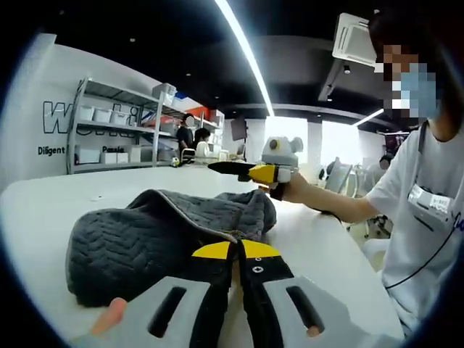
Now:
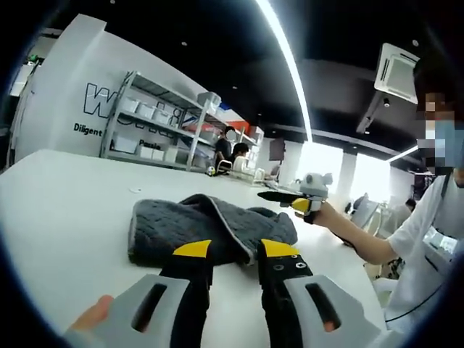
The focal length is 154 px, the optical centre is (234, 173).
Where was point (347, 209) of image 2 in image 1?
[321, 176]
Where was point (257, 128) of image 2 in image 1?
[217, 111]
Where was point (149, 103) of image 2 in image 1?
[105, 107]
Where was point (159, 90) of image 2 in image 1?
[113, 91]
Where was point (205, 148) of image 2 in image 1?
[168, 141]
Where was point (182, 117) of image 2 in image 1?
[140, 115]
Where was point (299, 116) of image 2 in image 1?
[258, 92]
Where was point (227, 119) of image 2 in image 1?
[185, 108]
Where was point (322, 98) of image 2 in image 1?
[279, 72]
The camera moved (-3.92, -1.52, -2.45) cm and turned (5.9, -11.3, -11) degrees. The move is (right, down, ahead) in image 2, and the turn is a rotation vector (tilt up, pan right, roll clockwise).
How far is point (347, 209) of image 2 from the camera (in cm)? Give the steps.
In image 1: (321, 176)
Lens distortion: too large to triangulate
Estimated depth: about 443.0 cm
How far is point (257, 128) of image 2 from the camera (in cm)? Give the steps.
In image 1: (217, 111)
Lens distortion: small
With the camera's turn undone = (217, 111) rotated by (-5.9, 11.3, 11) degrees = (258, 129)
Parallax in x = 258 - 257 = 1 px, too small to triangulate
Estimated depth: about 557.8 cm
